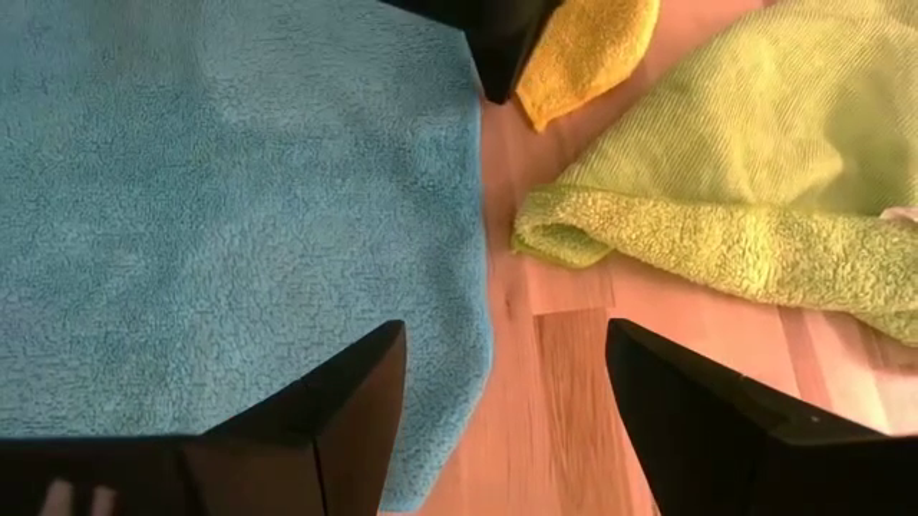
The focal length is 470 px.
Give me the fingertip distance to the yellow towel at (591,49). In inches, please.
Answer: 8.4 in
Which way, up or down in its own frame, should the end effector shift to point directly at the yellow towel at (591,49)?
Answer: up
